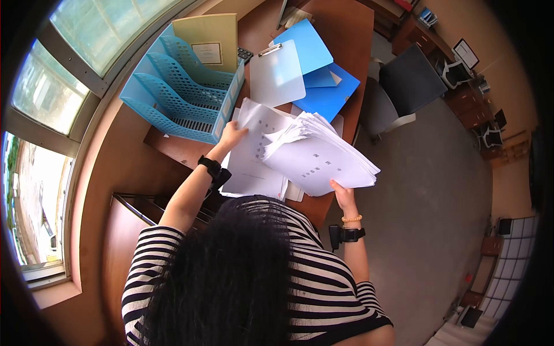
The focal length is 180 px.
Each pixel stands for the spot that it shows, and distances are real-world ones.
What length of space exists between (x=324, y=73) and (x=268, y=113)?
1.079ft

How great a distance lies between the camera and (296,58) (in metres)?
0.58

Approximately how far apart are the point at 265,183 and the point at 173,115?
46.3cm

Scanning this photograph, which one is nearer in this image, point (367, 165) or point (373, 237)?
point (367, 165)

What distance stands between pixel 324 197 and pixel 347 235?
212 millimetres

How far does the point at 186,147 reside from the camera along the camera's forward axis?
62.4 cm

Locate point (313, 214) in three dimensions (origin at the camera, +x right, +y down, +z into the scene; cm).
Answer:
(14.7, 15.6, 62.0)

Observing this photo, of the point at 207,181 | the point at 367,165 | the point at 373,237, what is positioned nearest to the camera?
the point at 367,165

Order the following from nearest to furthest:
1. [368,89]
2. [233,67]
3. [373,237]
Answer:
[233,67] < [368,89] < [373,237]

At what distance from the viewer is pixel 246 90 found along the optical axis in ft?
2.18

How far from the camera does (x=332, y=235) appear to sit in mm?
454

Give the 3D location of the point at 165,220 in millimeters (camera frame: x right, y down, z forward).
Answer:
(-203, 91, 280)

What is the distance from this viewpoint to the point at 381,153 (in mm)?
1539

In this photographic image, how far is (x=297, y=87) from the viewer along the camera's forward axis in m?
0.56

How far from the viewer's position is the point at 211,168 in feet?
1.33

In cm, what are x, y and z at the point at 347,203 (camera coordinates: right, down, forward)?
(19.6, 8.2, 42.9)

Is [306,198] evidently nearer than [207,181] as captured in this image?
No

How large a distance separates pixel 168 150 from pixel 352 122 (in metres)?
0.78

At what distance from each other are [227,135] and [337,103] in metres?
0.45

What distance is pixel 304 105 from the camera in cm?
63.2

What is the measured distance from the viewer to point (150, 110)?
398 mm

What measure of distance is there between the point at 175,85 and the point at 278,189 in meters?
0.54

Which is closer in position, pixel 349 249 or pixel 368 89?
pixel 349 249
